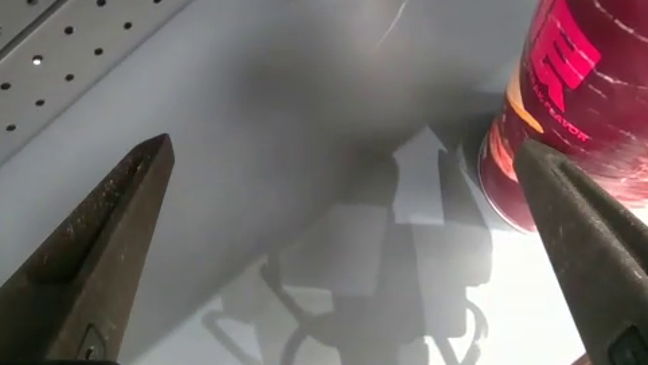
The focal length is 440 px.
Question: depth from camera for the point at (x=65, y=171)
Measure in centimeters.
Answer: It's roughly 26.7 centimeters from the lens.

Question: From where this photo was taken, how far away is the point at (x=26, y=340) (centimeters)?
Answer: Roughly 6.6 centimeters.

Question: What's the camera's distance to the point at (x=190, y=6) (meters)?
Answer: The point at (x=190, y=6) sits about 0.275 meters away.

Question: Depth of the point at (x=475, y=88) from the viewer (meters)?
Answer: The point at (x=475, y=88) sits about 0.219 meters away.

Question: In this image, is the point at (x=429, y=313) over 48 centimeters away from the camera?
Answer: no

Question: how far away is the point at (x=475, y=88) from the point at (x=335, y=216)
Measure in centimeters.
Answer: Straight line: 9.4 centimeters.

